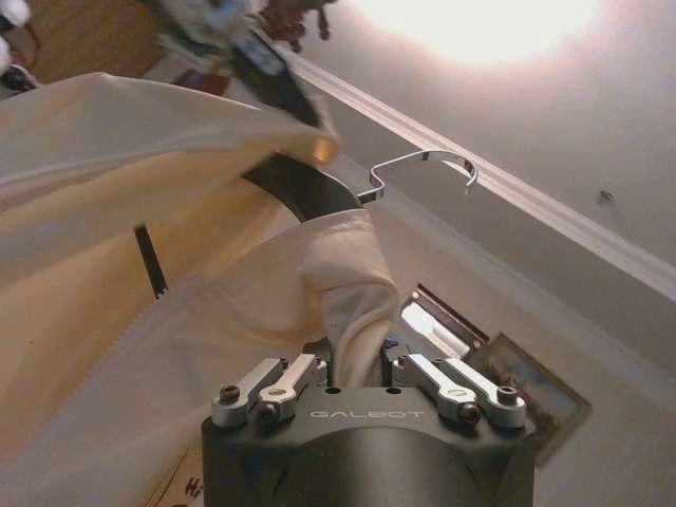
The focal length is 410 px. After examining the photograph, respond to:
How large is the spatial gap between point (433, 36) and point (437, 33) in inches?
1.97

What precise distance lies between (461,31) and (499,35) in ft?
0.748

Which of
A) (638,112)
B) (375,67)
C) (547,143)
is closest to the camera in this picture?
(638,112)

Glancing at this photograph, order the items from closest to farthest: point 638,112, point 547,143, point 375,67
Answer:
point 638,112 → point 547,143 → point 375,67

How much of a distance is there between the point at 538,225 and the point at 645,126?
3.352 feet

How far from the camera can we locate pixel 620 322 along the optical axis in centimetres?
292.4

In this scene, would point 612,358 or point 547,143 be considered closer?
point 547,143

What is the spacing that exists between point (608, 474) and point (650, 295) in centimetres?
135.6

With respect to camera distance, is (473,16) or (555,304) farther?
(555,304)

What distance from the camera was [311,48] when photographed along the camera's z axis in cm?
342.5

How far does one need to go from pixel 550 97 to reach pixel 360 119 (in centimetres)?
172.0

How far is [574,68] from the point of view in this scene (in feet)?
6.107

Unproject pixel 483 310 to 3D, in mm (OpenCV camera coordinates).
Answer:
(1279, 457, 3516)

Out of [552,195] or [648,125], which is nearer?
[648,125]

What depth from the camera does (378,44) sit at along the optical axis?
2.776 m

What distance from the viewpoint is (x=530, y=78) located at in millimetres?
2076

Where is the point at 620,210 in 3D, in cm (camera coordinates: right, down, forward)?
(161.4, -25.7, 230.0)

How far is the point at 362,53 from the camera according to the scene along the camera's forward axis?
297.5 cm

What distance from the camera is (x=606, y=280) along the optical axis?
266.6 cm

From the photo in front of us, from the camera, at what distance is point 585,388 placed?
3.104 metres

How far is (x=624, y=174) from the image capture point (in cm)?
209.7

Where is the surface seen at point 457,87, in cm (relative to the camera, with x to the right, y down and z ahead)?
(76.4, -103.9, 252.1)

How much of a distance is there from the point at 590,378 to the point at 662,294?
104.9cm
